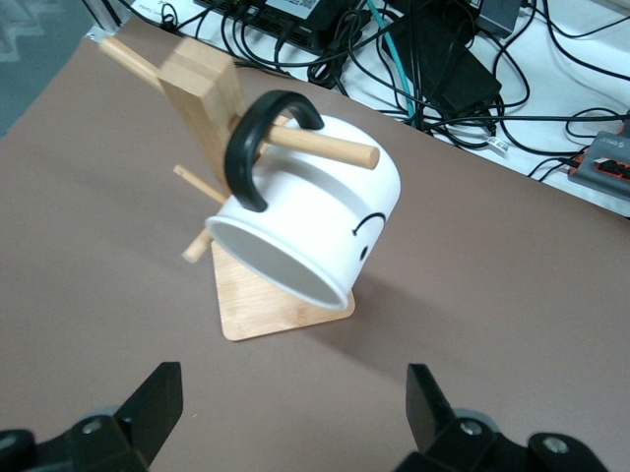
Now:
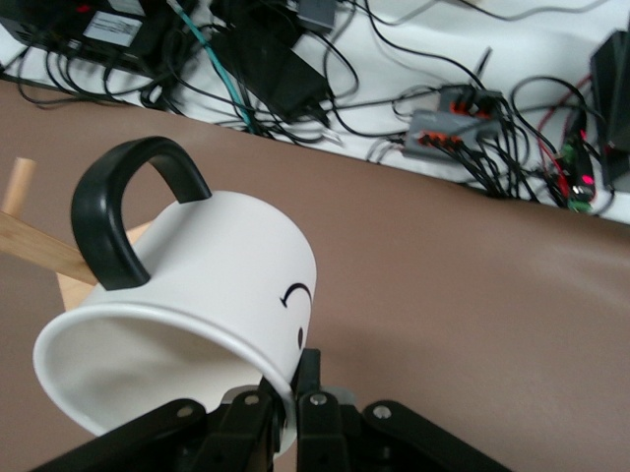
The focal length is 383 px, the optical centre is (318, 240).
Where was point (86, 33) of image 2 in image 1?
[267, 1]
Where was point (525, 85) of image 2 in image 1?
out of view
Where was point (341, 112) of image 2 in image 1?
[507, 122]
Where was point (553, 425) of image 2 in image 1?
out of view
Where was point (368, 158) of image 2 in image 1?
[530, 175]
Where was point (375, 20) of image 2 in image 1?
[554, 29]
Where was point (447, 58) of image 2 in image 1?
out of view
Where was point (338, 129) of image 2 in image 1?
[502, 139]
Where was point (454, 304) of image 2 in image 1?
[610, 347]
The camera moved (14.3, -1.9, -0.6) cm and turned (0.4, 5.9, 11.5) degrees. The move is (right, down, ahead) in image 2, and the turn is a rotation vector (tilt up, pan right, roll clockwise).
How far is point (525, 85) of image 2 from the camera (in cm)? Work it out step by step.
In image 1: out of view, so can't triangulate
Estimated depth ~ 60.3 cm
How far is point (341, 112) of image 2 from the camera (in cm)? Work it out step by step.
In image 1: (507, 122)
Lens distortion: small
With the camera's turn undone = (507, 122) rotated by (-0.4, -5.9, -11.5) degrees = (435, 100)
Shift in x = 435 - 341 = 94 px
Pixels from centre = 435 - 318 = 117 px
Depth = (focal length * move right - pixels from centre * move ahead) / shift = (383 * 14.3 - 117 * (-0.6)) / 94 = (5476.9 - (-70.2)) / 94 = 5547.1 / 94 = 59.0 cm
